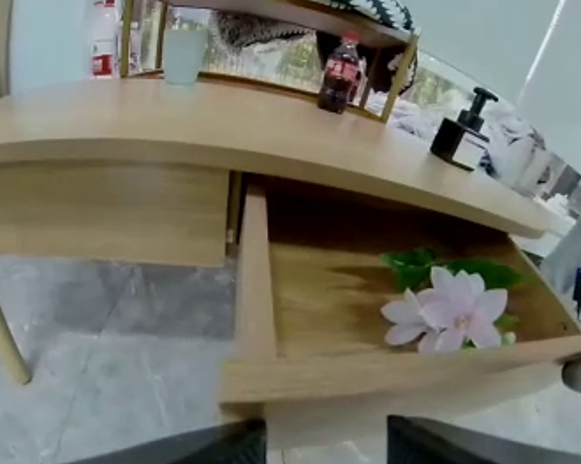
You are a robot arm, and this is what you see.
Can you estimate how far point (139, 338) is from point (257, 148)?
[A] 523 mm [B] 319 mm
A
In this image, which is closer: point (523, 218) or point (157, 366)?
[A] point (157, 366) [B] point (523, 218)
B
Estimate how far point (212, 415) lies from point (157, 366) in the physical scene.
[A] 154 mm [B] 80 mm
A
